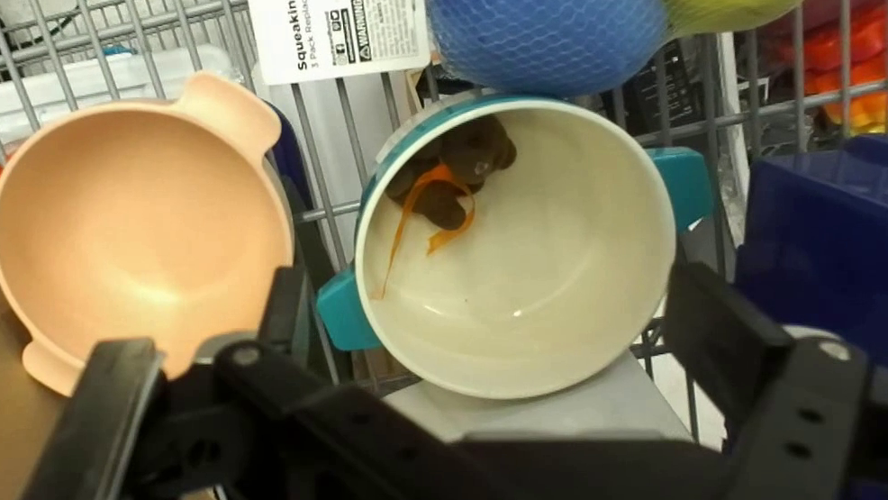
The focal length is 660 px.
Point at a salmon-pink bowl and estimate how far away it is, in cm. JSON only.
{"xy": [141, 218], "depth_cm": 30.8}
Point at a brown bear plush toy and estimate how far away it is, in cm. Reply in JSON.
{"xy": [474, 149], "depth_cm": 27.6}
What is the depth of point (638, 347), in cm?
33.9
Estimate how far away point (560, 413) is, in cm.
27.6
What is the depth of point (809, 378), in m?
0.106
